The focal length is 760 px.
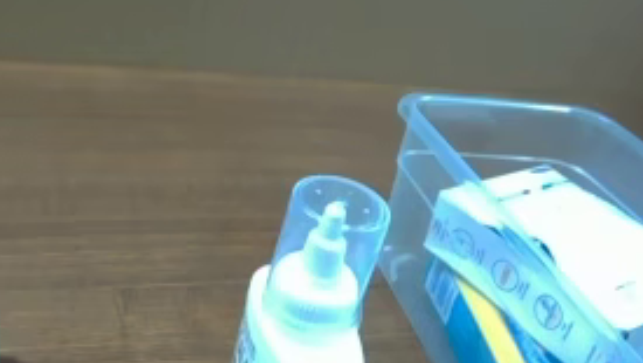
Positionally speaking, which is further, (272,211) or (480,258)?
(272,211)

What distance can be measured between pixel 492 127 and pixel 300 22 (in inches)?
9.36

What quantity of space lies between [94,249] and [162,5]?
24.8 cm

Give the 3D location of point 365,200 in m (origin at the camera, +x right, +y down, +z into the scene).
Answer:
(0.012, 0.005, 0.236)

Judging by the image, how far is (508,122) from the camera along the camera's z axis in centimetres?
44.1

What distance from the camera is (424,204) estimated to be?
401 millimetres

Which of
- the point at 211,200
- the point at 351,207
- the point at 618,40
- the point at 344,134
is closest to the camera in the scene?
the point at 351,207

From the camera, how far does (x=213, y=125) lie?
1.806 feet

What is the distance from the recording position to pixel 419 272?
1.349 feet

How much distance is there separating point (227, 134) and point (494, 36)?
27.7cm

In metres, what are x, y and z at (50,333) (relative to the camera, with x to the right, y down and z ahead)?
(-0.125, 0.071, 0.338)

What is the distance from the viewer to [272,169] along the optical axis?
51.6 centimetres

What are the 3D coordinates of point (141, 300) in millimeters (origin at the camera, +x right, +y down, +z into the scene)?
(-91, 60, 373)

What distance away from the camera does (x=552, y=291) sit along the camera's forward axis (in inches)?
13.16

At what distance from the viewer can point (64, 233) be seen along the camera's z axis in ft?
1.322

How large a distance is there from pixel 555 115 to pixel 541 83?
30.3 cm

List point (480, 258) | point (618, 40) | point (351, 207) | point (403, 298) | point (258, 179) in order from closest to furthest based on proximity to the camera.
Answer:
point (351, 207), point (480, 258), point (403, 298), point (258, 179), point (618, 40)

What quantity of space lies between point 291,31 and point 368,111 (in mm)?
91

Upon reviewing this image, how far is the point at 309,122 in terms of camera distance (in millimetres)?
590

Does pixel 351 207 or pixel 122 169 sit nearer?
pixel 351 207

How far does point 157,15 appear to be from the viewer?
0.578 metres

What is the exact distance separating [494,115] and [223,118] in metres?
0.212

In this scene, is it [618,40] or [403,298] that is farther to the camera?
[618,40]
